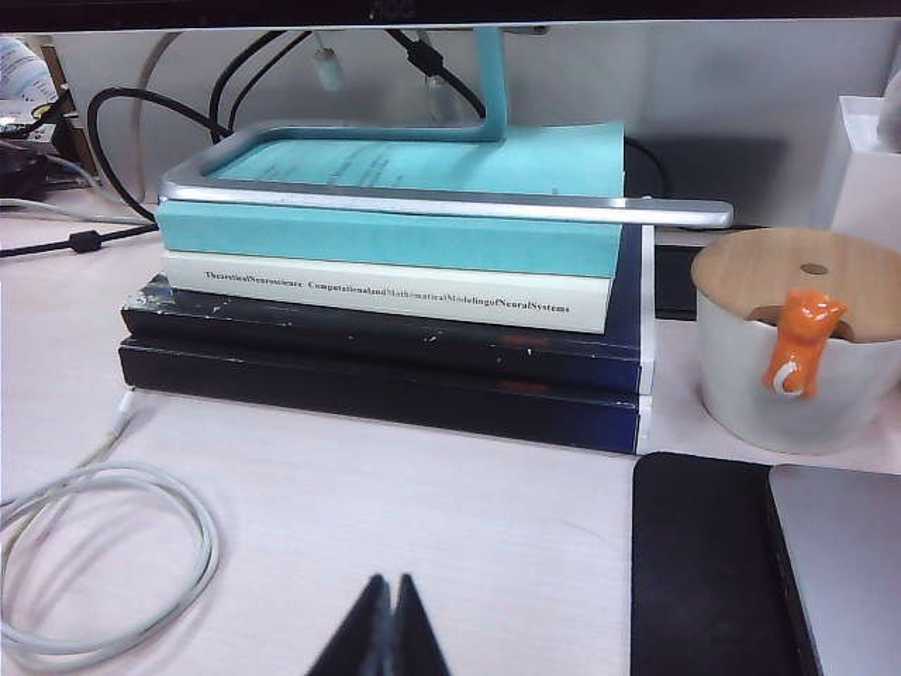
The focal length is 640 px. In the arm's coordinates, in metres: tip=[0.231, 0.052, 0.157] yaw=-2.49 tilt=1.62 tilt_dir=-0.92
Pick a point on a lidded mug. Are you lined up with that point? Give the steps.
Lidded mug: pixel (796, 340)
Where the gripper would land if it went straight down: below the image
Error right in the image ≈ 0.140 m
Error up in the image ≈ 0.166 m
Image right, in the arm's axes = (cos(yaw), sin(yaw)) = (cos(-2.49), sin(-2.49)) = (-0.795, -0.606)
Image up, in the arm's axes = (-sin(yaw), cos(yaw)) = (0.606, -0.795)
Move = error right * image right + error up * image up = 0.140 * (-0.795, -0.606) + 0.166 * (0.606, -0.795) = (-0.011, -0.217) m
Target = tip + move = (0.231, 0.052) + (-0.011, -0.217) = (0.220, -0.165) m
Length of the move = sqrt((-0.011)^2 + (-0.217)^2) = 0.217 m
Lined up (within 0.02 m)? 0.217 >= 0.02, so no
